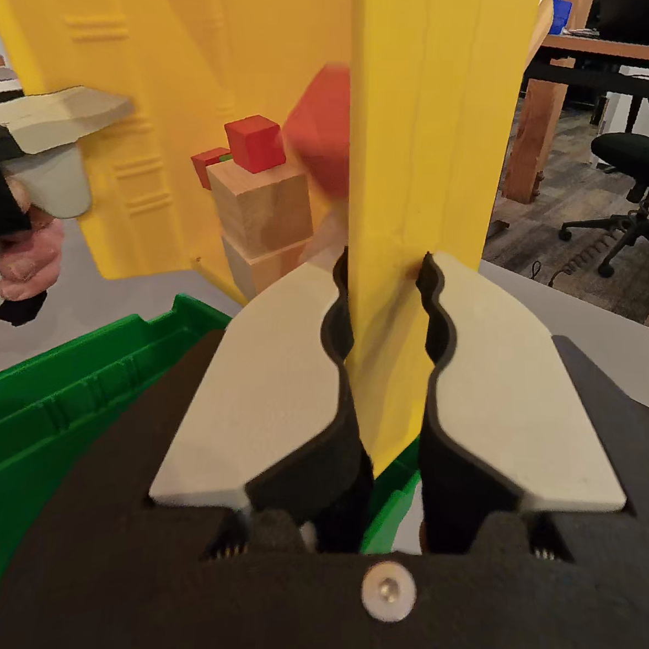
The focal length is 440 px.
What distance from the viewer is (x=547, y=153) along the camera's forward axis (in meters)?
2.481

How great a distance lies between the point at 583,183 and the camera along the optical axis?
2981mm

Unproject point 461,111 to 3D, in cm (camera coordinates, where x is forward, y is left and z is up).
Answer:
(11.1, -3.8, 5.8)

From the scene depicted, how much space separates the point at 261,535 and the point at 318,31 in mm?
198

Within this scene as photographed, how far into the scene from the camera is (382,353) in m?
0.142

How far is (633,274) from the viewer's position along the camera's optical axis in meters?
1.925

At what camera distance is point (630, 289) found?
5.956 feet

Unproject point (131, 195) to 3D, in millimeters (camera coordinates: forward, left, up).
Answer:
(265, 106, 75)

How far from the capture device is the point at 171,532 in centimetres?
6.4

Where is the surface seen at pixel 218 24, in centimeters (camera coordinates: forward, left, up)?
(23.4, 5.4, 16.1)

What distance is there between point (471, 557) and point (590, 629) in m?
0.013

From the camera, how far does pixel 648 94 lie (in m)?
1.180

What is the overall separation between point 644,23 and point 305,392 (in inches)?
72.37

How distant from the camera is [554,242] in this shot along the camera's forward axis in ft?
7.154

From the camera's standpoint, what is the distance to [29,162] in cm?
22.7

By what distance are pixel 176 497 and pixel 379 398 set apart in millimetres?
95
